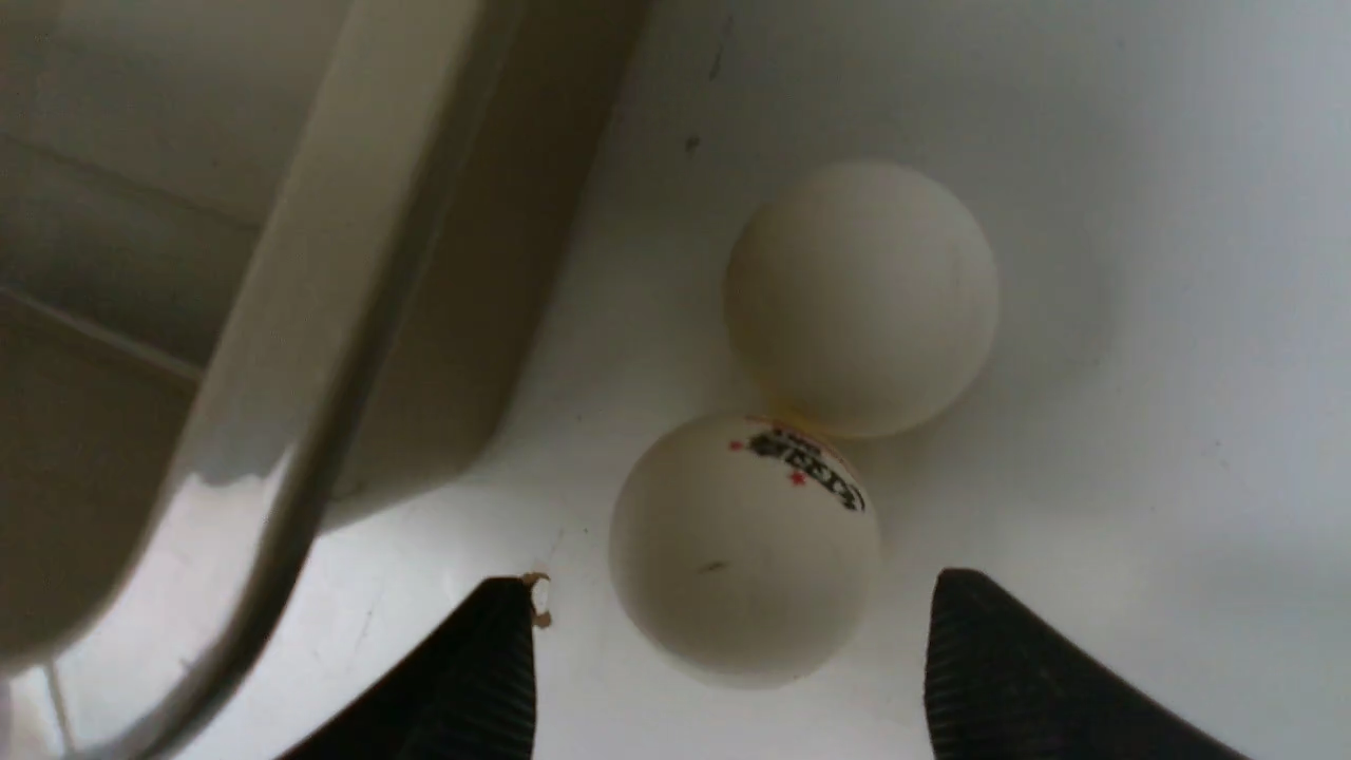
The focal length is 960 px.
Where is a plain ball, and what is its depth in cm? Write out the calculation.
Location: (860, 288)
Opposite edges: (755, 379), (976, 220)
Span in pixels = √((976 − 755)² + (379 − 220)²) = 272 px
Physical span ≈ 3.8 cm
Distance from the camera = focal length × physical span / span in pixels = 960 × 3.8 / 272 = 13.4 cm
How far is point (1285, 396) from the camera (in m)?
0.147
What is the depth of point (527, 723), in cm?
11.5
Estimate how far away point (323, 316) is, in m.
0.081
